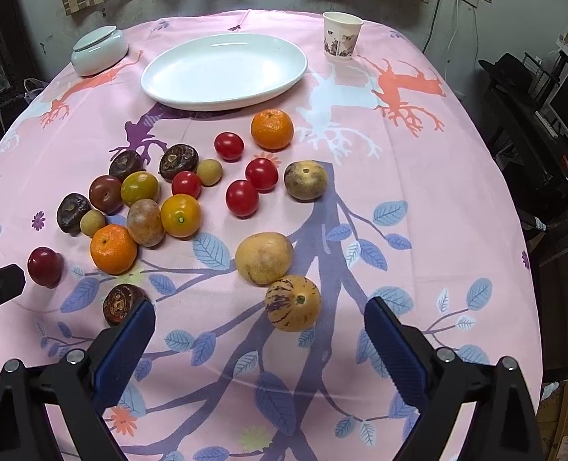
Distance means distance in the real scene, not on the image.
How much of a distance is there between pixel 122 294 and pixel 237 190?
0.14 metres

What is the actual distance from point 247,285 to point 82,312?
0.532ft

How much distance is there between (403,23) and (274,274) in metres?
1.24

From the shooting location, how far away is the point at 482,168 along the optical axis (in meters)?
0.28

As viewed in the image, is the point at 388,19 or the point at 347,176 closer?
the point at 347,176

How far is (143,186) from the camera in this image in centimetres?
22.0

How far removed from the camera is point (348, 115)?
320 mm

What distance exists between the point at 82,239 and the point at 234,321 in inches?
7.35

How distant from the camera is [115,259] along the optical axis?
0.622 feet

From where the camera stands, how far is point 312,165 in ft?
0.80

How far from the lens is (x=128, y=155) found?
25.2 centimetres

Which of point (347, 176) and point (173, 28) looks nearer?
point (347, 176)

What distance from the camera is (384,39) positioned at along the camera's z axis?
0.47 m

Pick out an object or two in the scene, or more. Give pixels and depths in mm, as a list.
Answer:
- striped yellow fruit [292, 303]: 176 mm
- paper cup [342, 35]: 351 mm

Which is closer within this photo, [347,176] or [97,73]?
[347,176]

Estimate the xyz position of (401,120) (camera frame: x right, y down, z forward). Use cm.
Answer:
(16.9, -15.4, 32.2)

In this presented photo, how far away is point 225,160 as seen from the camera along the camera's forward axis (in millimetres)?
275

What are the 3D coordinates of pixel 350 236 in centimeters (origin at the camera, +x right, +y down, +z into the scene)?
(6.2, 0.6, 24.1)
